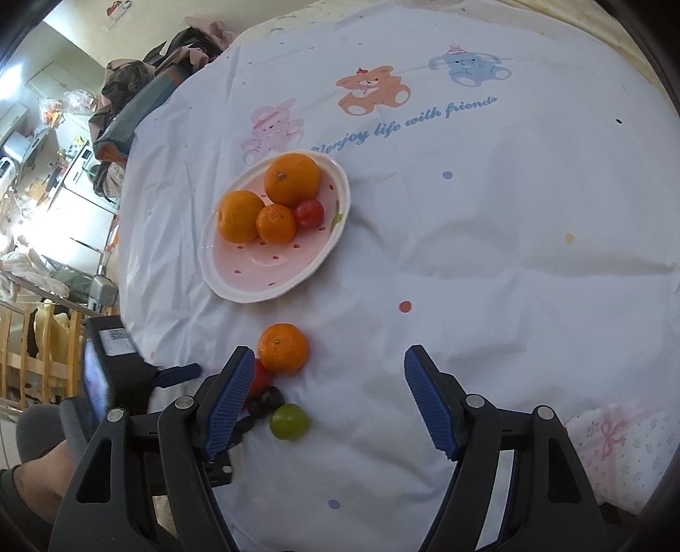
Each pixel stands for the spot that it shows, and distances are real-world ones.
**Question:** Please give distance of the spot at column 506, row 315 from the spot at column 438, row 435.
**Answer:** 5.2 inches

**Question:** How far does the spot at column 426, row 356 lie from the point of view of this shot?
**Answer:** 4.0 inches

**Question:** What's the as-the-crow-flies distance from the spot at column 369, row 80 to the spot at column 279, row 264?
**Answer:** 12.3 inches

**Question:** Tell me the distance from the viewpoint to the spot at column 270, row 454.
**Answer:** 7.6 inches

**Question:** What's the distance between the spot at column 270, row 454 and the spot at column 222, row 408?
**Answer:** 6.3 inches

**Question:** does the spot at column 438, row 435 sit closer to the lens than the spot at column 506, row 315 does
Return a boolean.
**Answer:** true

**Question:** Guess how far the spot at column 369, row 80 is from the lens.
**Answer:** 12.1 inches

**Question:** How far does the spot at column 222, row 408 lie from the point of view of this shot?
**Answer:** 3.1 inches

